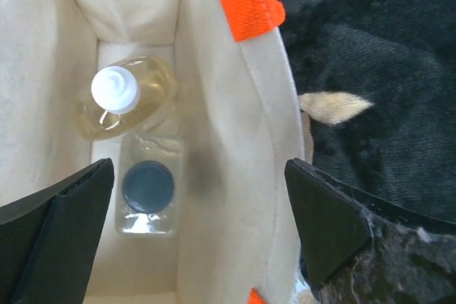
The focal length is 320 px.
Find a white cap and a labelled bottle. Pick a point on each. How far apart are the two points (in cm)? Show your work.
White cap: pixel (115, 89), depth ~ 20.4 cm
Labelled bottle: pixel (129, 95), depth ~ 20.7 cm
Gap across the image ~ 0.9 cm
Depth gap = 20.7 - 20.4 = 0.3 cm
Distance = sqrt(gap across the image**2 + depth gap**2) = sqrt(0.9**2 + 0.3**2) = 0.9 cm
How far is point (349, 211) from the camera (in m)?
0.086
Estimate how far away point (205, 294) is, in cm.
25.3
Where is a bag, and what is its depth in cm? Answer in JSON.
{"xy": [34, 18], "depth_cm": 21.7}
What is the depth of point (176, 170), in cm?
22.0
